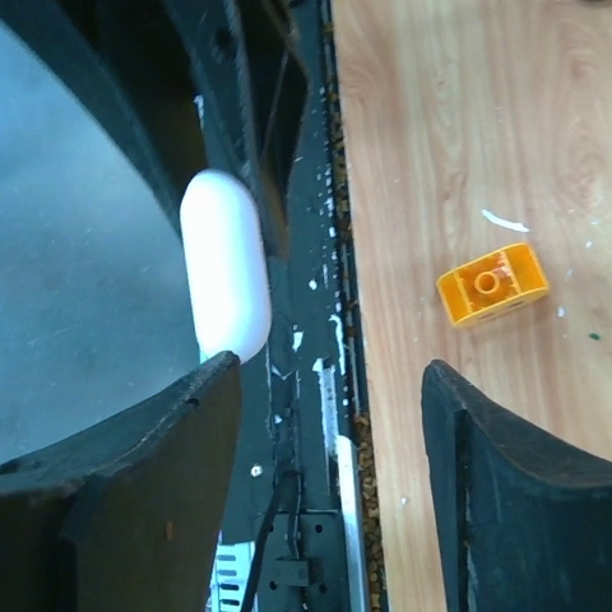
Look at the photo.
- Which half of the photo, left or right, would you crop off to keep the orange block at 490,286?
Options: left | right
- left
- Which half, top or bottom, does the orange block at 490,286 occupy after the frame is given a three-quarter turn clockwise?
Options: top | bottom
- top
